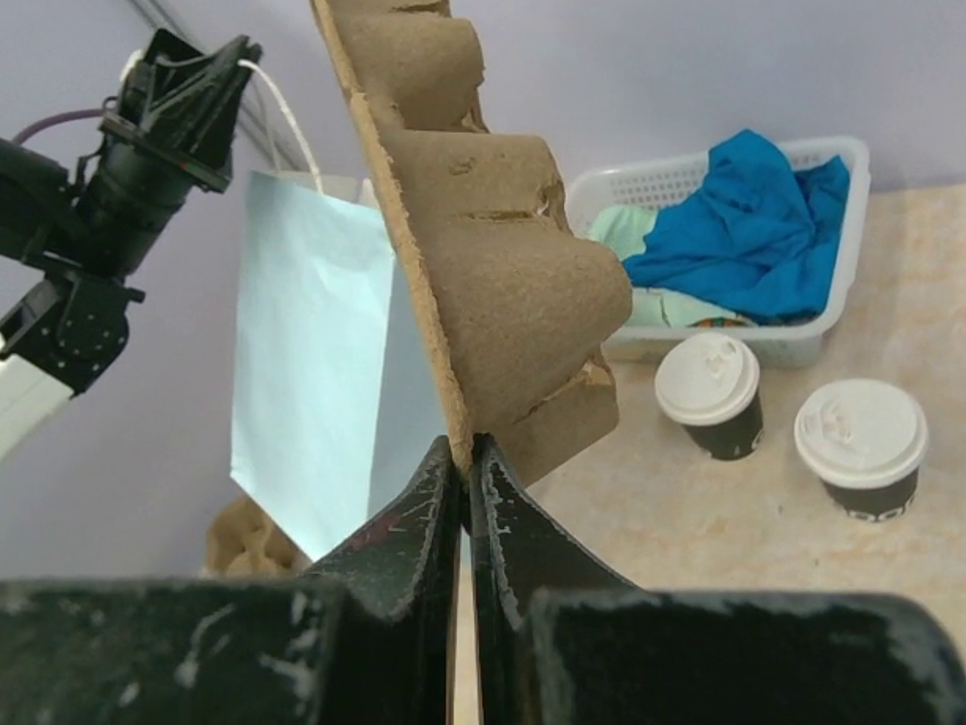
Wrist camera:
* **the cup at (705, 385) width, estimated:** 11.3 cm
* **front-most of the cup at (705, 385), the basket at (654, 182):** the cup
